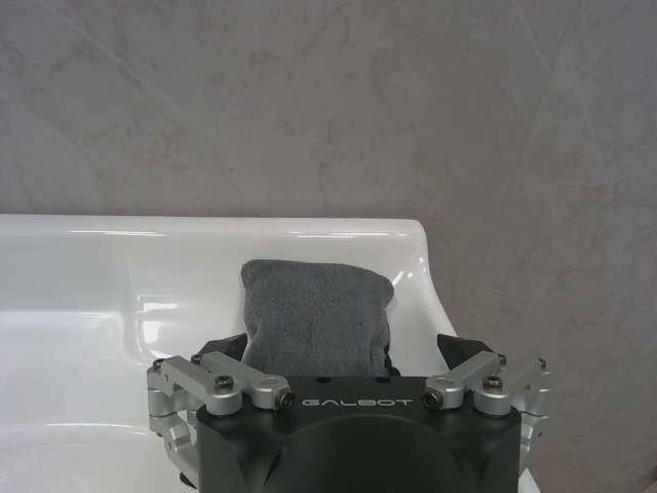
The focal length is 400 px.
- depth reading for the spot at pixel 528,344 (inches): 17
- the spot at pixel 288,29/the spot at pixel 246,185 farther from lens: spot at pixel 246,185
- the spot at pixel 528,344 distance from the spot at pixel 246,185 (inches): 14
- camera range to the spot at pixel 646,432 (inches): 22
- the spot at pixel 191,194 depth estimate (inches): 11
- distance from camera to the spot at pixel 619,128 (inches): 12
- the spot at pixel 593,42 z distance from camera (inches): 10
